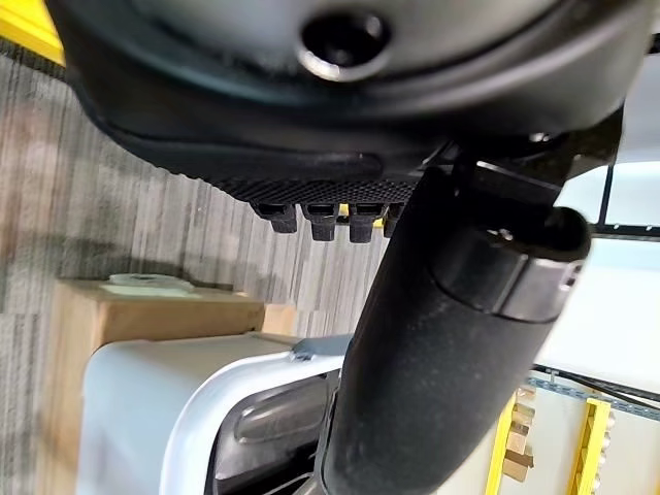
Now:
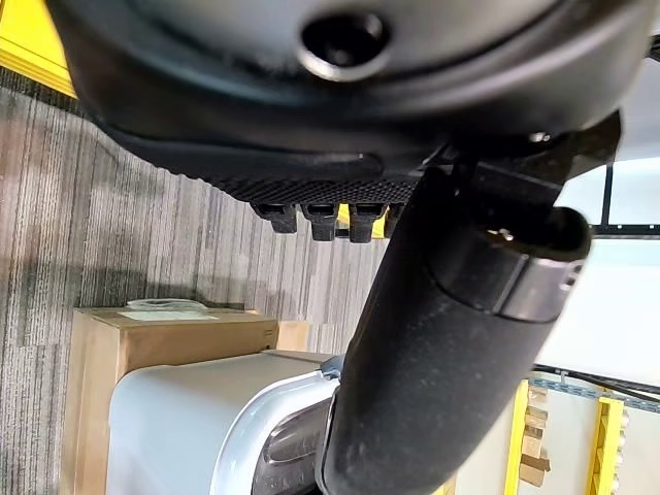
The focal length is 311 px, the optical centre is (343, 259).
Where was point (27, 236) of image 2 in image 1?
[7, 203]
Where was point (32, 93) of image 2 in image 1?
[15, 55]
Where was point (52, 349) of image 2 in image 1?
[31, 318]
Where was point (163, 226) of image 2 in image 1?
[150, 201]
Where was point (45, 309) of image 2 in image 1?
[25, 278]
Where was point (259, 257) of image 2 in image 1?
[250, 239]
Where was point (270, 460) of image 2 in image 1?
[240, 439]
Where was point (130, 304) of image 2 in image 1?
[113, 278]
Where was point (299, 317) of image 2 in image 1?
[290, 302]
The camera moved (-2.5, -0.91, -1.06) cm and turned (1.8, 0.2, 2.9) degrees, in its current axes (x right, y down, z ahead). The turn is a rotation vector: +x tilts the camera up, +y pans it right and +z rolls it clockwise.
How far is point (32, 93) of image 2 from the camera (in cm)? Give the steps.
In image 1: (15, 55)
Lens distortion: too large to triangulate
Estimated depth ~ 44.7 cm
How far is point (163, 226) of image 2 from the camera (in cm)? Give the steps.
In image 1: (150, 201)
Lens distortion: small
Corrected for the turn = (150, 201) rotated by (-1.8, -0.2, -2.9) degrees = (147, 221)
Disparity in x = 147 - 163 = -16 px
Pixels from centre = 147 - 343 = -196 px
Depth = (focal length * move right - pixels from centre * move ahead) / disparity = (311 * (-2.5) - (-196) * (-1.06)) / (-16) = (-777.5 - 207.76) / (-16) = -985.26 / (-16) = 61.6 cm
